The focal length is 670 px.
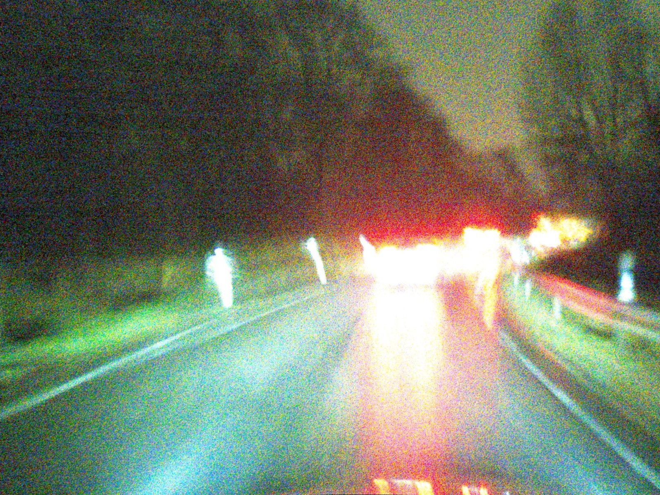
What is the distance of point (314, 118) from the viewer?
1650 inches

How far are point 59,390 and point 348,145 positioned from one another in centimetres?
3484

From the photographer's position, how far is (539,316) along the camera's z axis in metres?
12.0

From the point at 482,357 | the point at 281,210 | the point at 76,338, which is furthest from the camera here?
the point at 281,210

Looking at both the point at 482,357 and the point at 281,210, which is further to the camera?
the point at 281,210

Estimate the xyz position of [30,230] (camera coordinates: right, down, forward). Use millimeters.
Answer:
(-7417, -391, 16821)

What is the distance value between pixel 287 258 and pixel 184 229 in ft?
24.1

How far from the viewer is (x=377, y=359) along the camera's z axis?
27.3ft

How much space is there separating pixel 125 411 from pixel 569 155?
39.1 m

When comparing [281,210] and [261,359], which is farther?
[281,210]

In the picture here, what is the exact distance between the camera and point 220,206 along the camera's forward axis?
26674mm

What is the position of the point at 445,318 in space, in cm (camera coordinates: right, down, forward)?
(213, 124, 1216)

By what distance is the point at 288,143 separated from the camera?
32.2m

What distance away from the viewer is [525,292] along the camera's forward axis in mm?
15657

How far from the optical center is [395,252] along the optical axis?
1847 centimetres

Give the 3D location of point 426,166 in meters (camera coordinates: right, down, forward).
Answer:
(6.60, -5.27, 45.30)

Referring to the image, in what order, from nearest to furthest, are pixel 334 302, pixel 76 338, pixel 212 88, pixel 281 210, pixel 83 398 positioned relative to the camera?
1. pixel 83 398
2. pixel 76 338
3. pixel 334 302
4. pixel 212 88
5. pixel 281 210

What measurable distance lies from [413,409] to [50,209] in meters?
15.5

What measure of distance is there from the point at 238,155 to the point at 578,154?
77.7ft

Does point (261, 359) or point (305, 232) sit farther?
point (305, 232)

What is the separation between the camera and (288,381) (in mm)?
6995

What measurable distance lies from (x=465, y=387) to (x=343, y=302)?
24.9 feet

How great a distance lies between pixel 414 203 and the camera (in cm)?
5360
